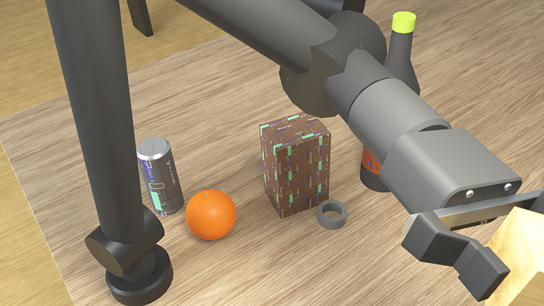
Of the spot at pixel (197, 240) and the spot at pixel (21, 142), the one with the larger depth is the spot at pixel (21, 142).
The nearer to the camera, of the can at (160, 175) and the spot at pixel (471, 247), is the spot at pixel (471, 247).
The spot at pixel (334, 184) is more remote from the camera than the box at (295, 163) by 12.0 cm.
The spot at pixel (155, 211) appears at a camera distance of 78.2 cm.
